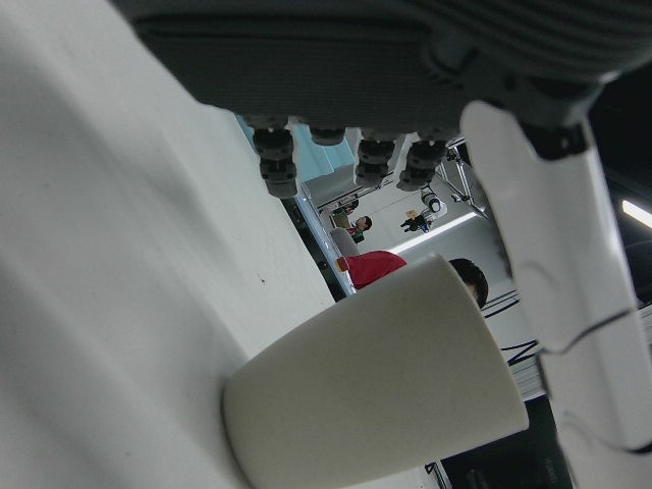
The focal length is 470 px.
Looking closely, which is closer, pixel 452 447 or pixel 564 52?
pixel 564 52

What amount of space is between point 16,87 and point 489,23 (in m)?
0.156

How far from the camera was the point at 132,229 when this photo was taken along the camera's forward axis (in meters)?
0.187

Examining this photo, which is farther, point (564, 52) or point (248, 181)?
point (248, 181)

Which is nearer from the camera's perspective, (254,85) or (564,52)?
(564,52)

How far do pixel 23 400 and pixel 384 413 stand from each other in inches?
4.12

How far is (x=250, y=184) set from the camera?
1.586 ft

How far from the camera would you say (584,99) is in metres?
0.067

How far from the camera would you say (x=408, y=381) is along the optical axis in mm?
157

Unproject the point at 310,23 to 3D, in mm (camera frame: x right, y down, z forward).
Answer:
(-3, -35, 75)

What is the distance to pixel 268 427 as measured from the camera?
0.568 ft

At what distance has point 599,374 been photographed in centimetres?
7.6

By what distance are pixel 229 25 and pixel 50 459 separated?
0.318ft

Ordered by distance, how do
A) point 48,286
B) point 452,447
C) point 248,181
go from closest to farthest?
point 48,286 → point 452,447 → point 248,181

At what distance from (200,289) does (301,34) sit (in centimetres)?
17.2

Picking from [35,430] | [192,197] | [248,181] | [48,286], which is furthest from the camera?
[248,181]

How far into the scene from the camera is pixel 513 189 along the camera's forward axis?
2.96 inches

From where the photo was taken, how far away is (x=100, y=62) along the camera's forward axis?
23.4 cm

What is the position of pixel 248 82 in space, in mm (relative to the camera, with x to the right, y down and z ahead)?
(-15, -29, 86)

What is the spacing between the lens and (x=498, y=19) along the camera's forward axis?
60 mm

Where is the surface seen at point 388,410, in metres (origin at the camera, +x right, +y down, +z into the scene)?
(0.020, 0.056, 0.158)

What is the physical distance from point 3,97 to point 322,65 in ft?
0.389

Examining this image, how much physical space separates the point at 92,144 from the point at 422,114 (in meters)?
0.148
